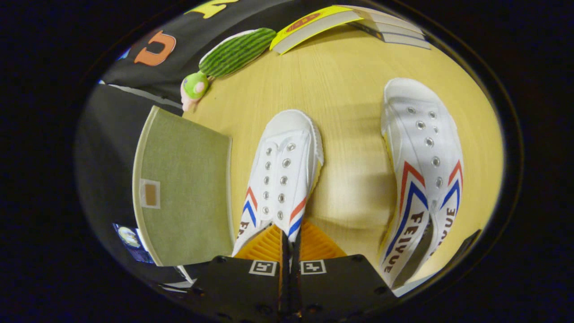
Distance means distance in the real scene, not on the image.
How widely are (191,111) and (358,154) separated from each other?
70.7 cm

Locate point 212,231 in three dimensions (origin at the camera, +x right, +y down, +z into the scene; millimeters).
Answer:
(-130, 130, 186)

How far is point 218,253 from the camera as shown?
17.9 cm

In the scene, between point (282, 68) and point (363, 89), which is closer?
point (363, 89)

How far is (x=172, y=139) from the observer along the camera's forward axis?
6.18 inches

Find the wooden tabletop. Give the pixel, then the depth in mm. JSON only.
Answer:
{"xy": [350, 89], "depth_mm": 165}

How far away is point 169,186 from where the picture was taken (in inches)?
5.59

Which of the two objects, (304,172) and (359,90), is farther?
(359,90)

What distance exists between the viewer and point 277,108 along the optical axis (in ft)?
0.730

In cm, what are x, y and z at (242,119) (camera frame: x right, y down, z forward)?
(-9.6, -9.9, 26.4)

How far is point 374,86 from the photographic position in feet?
0.483

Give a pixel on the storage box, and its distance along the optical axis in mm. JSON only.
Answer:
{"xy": [186, 188], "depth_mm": 168}

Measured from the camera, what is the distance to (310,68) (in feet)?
0.688

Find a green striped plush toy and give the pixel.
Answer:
(235, 51)

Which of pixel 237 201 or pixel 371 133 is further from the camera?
pixel 237 201

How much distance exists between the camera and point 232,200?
23.1cm

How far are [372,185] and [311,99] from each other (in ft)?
0.515

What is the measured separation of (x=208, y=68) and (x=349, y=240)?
59.1 centimetres

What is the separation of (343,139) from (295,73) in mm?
185

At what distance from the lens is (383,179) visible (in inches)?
5.01
